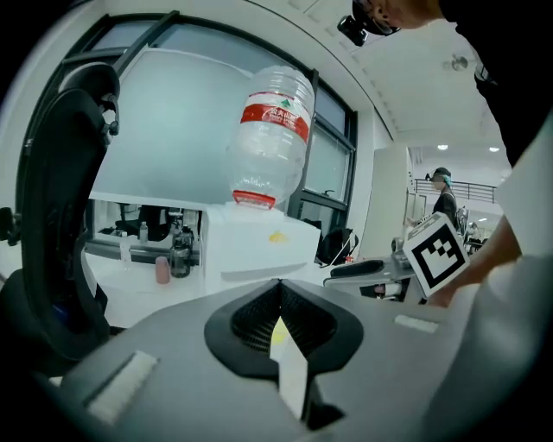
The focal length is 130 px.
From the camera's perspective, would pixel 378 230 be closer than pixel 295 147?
No

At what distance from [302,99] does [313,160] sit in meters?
1.024

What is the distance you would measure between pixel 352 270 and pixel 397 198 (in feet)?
4.904

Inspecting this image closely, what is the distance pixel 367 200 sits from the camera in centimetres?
139.2

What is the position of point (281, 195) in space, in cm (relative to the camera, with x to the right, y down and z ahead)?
(0.8, -6.8, 36.2)

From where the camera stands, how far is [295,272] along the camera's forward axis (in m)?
0.343

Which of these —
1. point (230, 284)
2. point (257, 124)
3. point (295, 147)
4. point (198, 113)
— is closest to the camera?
point (230, 284)

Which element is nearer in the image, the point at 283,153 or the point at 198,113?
the point at 283,153

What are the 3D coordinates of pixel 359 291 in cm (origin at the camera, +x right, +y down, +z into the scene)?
(10.4, 9.1, 13.8)

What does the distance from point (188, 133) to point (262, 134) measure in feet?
2.572

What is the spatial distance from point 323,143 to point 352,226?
105.3cm

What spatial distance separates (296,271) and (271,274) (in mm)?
87

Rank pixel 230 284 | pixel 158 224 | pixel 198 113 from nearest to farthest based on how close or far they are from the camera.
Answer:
1. pixel 230 284
2. pixel 198 113
3. pixel 158 224

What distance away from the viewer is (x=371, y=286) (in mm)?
130

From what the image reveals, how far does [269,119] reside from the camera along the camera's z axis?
10.38 inches

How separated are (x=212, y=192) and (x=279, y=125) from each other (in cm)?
73.8

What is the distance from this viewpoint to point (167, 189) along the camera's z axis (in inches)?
26.81

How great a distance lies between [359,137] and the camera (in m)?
1.494

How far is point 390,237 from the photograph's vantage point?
1.146 m

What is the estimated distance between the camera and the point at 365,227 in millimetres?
1386

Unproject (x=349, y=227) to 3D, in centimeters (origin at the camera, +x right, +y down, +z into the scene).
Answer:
(91.4, 9.9, 155.3)

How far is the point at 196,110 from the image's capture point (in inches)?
25.73
